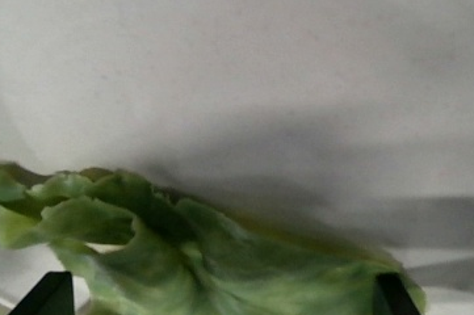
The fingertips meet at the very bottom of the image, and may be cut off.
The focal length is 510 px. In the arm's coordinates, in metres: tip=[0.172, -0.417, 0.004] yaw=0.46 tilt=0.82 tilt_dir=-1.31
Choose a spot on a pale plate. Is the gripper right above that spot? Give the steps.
Pale plate: at (290, 24)
Where the gripper would land: (224, 300)
Gap right in the image ~ 0.016 m
Gap up in the image ~ 0.114 m
Image right, in the arm's axes = (cos(yaw), sin(yaw)) = (cos(0.46), sin(0.46)) = (0.896, 0.444)
Image up, in the arm's axes = (-sin(yaw), cos(yaw)) = (-0.444, 0.896)
Move = gap right * image right + gap up * image up = 0.016 * (0.896, 0.444) + 0.114 * (-0.444, 0.896) = (-0.036, 0.109) m
New position = tip + move = (0.172, -0.417) + (-0.036, 0.109) = (0.136, -0.308) m
Distance to move = sqrt((-0.036)**2 + 0.109**2) = 0.115 m
Lined up (within 0.02 m)? 0.115 >= 0.02, so no
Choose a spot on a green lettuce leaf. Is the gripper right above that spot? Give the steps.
Green lettuce leaf: at (198, 293)
Where the gripper would land: (224, 300)
Gap right in the image ~ -0.005 m
Gap up in the image ~ 0.022 m
Image right, in the arm's axes = (cos(yaw), sin(yaw)) = (cos(0.46), sin(0.46)) = (0.896, 0.444)
Image up, in the arm's axes = (-sin(yaw), cos(yaw)) = (-0.444, 0.896)
Move = gap right * image right + gap up * image up = -0.005 * (0.896, 0.444) + 0.022 * (-0.444, 0.896) = (-0.014, 0.017) m
New position = tip + move = (0.172, -0.417) + (-0.014, 0.017) = (0.158, -0.400) m
Distance to move = sqrt((-0.014)**2 + 0.017**2) = 0.022 m
Lined up (within 0.02 m)? 0.022 >= 0.02, so no
